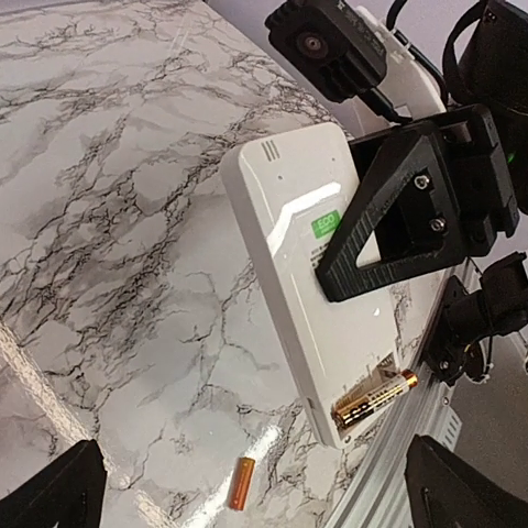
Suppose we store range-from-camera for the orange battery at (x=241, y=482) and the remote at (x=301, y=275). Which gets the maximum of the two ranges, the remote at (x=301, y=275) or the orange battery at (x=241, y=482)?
the orange battery
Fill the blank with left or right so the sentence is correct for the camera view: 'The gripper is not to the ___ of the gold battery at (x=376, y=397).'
right
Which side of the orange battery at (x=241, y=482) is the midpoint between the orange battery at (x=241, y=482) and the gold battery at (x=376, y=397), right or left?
right
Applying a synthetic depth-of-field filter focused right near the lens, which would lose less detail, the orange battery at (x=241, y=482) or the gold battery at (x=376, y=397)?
the gold battery
